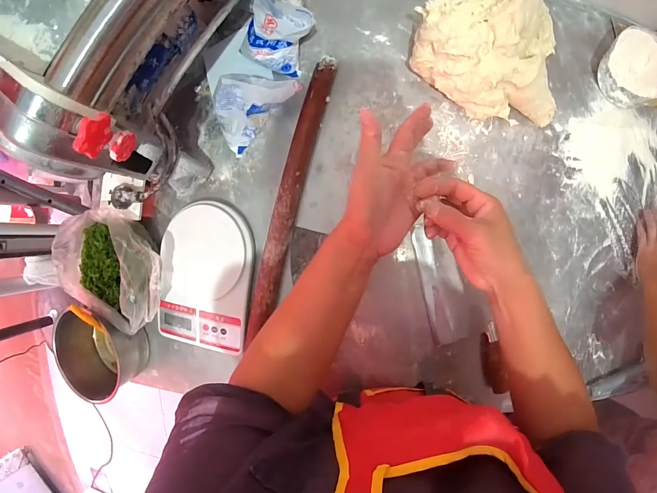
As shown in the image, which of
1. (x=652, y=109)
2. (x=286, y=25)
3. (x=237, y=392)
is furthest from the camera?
(x=652, y=109)

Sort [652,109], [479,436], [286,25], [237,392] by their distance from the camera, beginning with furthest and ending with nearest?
[652,109] → [286,25] → [237,392] → [479,436]

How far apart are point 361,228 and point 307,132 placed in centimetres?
23.9

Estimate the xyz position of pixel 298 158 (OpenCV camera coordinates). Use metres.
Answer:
(-0.044, -0.123, 0.497)

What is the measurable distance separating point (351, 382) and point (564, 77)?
64.0 centimetres

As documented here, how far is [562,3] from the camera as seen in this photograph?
46.7 centimetres

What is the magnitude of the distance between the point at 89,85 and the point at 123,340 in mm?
412

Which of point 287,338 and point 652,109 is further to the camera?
point 652,109

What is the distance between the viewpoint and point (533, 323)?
0.300m

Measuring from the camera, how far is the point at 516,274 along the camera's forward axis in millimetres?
303

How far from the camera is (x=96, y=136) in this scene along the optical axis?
22.9cm

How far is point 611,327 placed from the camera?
0.485m

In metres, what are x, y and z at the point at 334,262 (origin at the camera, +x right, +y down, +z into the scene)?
(0.005, 0.014, 0.321)

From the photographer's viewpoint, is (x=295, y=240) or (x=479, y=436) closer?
(x=479, y=436)

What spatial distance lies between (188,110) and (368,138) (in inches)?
15.25

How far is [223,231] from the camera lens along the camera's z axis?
0.501 metres

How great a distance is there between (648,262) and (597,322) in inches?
5.49

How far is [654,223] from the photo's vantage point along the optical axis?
0.438 m

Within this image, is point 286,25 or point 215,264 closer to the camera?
point 286,25

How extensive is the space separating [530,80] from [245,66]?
43.8cm

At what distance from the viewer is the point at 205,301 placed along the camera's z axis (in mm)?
509

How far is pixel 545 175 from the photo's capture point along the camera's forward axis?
49.3cm

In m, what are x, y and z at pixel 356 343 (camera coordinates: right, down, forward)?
(0.040, 0.144, 0.520)
